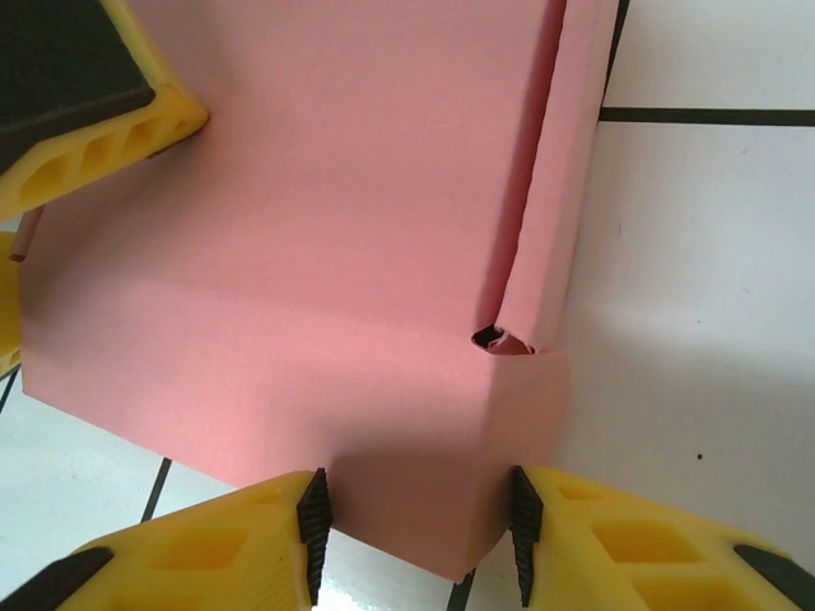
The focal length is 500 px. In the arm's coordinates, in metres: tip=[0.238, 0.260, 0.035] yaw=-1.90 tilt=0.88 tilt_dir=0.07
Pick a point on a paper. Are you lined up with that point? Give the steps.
Paper: at (320, 243)
Going straight down, the gripper lands at: (418, 496)
Gap right in the picture ≈ -0.014 m
Gap up in the picture ≈ 0.049 m
Picture right, in the arm's axes = (cos(yaw), sin(yaw)) = (cos(-1.90), sin(-1.90)) = (-0.323, -0.946)
Picture up, in the arm's axes = (-sin(yaw), cos(yaw)) = (0.946, -0.323)
Move = gap right × picture right + gap up × picture up = -0.014 × (-0.323, -0.946) + 0.049 × (0.946, -0.323) = (0.051, -0.003) m
Goal = tip + move = (0.238, 0.260) + (0.051, -0.003) = (0.289, 0.257) m
Length of the move = √(0.051² + (-0.003)²) = 0.051 m
Lined up (within 0.02 m)? 0.051 ≥ 0.02, so no
